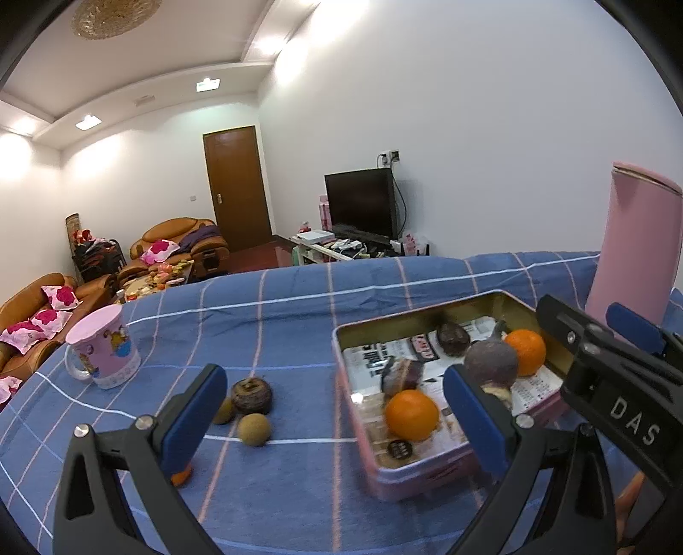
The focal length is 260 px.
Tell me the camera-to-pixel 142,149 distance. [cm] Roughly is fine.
280 centimeters from the camera.

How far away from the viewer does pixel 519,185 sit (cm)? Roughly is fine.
85 centimeters from the camera.

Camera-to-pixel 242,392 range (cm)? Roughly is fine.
About 20 centimeters from the camera.

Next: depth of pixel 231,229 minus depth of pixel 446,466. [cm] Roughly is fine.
Roughly 386 centimeters farther from the camera.

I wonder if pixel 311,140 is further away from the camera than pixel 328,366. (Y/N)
Y

